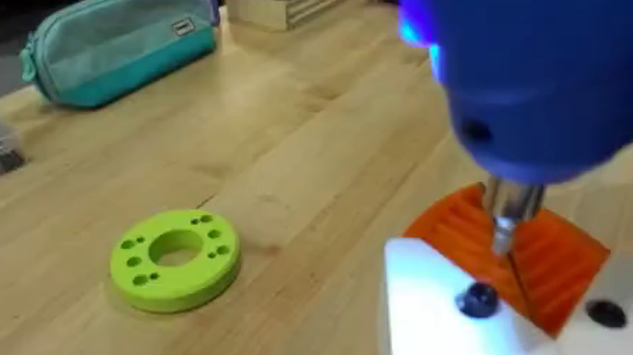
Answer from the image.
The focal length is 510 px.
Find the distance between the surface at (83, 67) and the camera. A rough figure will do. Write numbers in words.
fifty-seven centimetres

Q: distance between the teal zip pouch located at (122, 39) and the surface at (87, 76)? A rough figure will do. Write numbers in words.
six centimetres

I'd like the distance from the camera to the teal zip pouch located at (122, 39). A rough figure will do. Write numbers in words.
sixty centimetres

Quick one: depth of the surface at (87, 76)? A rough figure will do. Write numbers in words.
fifty-seven centimetres

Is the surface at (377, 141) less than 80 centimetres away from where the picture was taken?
yes

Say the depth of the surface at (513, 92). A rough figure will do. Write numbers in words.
seven centimetres

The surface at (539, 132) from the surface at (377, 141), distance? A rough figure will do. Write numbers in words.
forty-five centimetres

